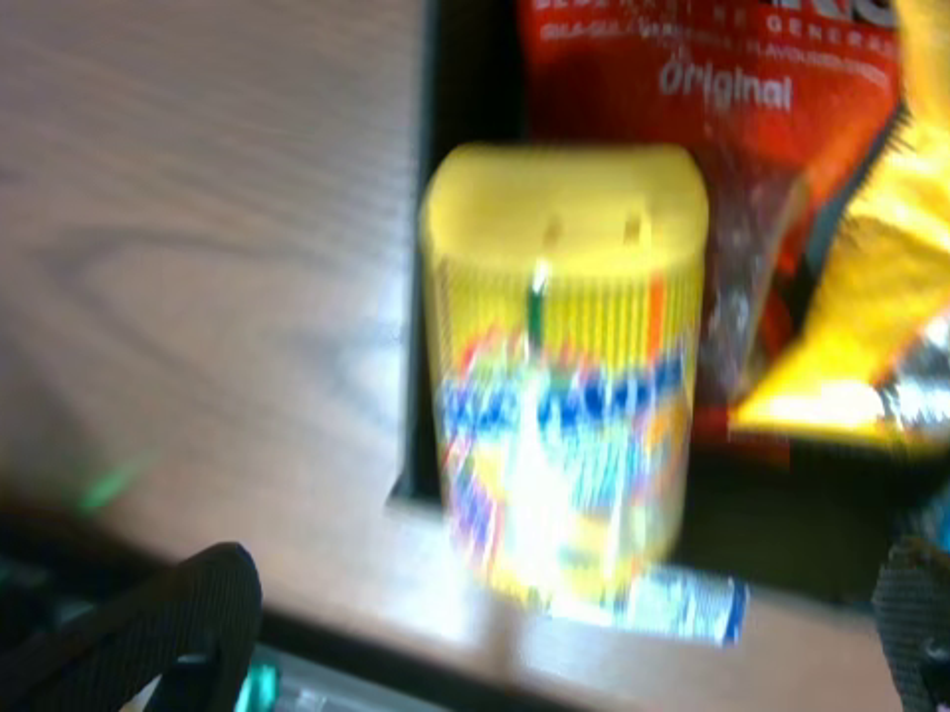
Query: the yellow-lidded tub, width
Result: 0.052 m
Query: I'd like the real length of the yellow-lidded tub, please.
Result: 0.092 m
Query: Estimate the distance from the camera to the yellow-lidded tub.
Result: 0.108 m
